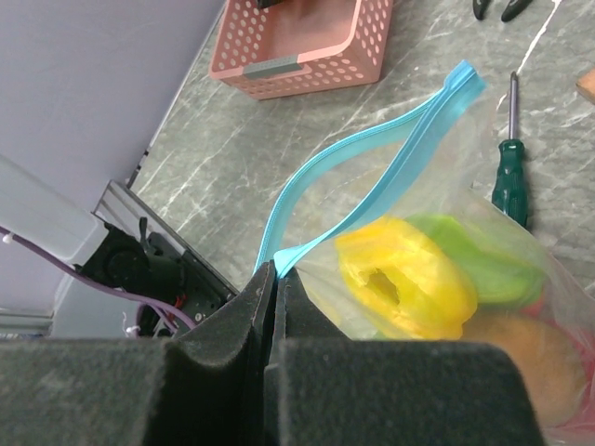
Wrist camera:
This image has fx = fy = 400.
Which one's further back, the yellow pepper located at (399, 274) or the green-handled screwdriver located at (510, 167)?
The more distant is the green-handled screwdriver.
Which one's further back, the point at (173, 404) or the green fruit located at (487, 255)?
The more distant is the green fruit located at (487, 255).
Which one's further back, the point at (323, 322) or the point at (400, 318)?
The more distant is the point at (400, 318).
Which one's further back, the point at (34, 71) or the point at (314, 66)?
The more distant is the point at (34, 71).
Which one's further back, the point at (589, 219) or the point at (134, 257)?
The more distant is the point at (134, 257).
How far is the green-handled screwdriver located at (510, 167) to the green fruit located at (487, 255) (cm)?
Roughly 14.0 cm in a straight line.
Work out how far the yellow pepper located at (399, 274) is from the point at (589, 219). (Unit: cm)
Best guess: 20.0 cm.
